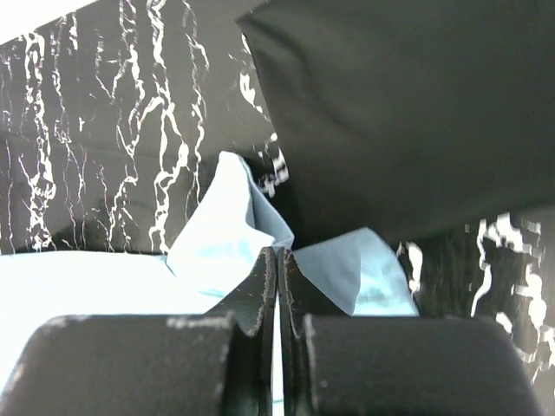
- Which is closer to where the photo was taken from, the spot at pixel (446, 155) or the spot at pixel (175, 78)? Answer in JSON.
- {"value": "spot at pixel (446, 155)"}
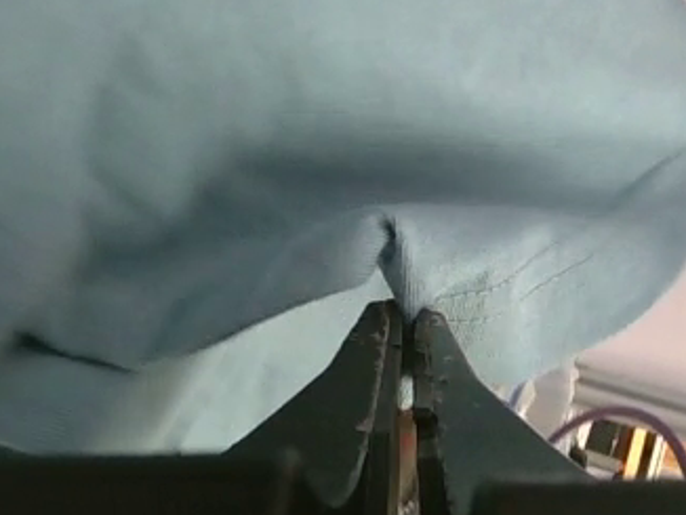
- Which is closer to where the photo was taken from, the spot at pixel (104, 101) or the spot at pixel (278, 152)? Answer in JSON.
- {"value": "spot at pixel (104, 101)"}
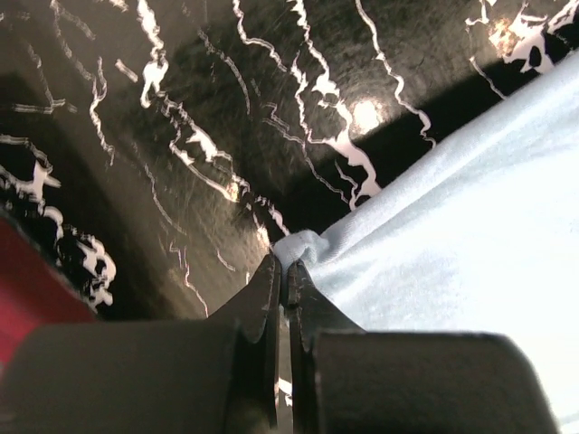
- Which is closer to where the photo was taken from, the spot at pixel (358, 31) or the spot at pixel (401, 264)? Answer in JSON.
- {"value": "spot at pixel (358, 31)"}
